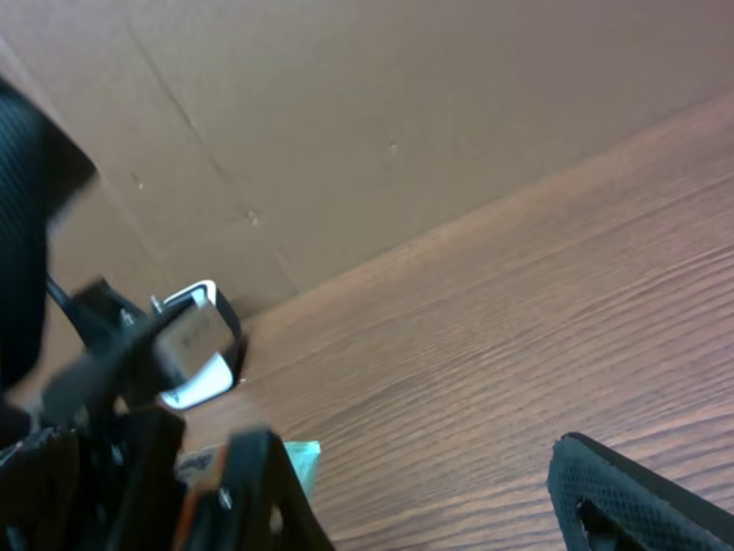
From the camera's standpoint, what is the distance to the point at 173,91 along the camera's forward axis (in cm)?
54.2

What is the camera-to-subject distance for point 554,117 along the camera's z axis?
0.57 metres

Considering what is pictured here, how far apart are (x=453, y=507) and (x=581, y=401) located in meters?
0.10

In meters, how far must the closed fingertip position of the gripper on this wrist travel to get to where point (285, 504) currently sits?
0.08

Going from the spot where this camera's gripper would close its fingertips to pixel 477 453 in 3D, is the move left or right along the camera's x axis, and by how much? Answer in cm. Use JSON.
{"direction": "right", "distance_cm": 7.9}

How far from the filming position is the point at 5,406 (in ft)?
0.46

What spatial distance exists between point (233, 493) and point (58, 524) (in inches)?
2.34

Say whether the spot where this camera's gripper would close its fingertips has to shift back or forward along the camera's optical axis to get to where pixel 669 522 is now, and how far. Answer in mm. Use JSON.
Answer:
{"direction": "back", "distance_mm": 26}

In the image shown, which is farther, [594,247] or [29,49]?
[29,49]

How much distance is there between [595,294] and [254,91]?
40.2 centimetres

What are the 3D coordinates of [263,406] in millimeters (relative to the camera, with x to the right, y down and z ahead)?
(-101, 126, 472)

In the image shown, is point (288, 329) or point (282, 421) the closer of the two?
point (282, 421)

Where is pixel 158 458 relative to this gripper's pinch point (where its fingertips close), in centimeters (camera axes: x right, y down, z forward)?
(-5.2, 2.0, 4.7)

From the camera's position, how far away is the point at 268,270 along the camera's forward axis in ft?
2.12

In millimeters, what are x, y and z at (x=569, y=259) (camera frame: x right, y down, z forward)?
(172, -14, 444)

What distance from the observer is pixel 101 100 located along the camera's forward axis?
0.54 meters

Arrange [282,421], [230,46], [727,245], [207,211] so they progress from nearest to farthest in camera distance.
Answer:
[727,245] < [282,421] < [230,46] < [207,211]

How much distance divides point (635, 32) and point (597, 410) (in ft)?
1.40

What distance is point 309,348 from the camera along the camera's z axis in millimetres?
527

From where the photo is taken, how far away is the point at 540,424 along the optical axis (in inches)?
12.49

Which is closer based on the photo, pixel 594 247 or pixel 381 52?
pixel 594 247

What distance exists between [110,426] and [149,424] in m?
0.02

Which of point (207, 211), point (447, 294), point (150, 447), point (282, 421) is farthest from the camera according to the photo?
point (207, 211)

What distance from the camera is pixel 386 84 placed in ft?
1.80

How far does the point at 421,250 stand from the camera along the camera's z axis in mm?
596

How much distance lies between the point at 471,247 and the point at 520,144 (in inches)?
5.53

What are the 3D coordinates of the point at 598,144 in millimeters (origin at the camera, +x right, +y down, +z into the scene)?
(258, -147, 584)
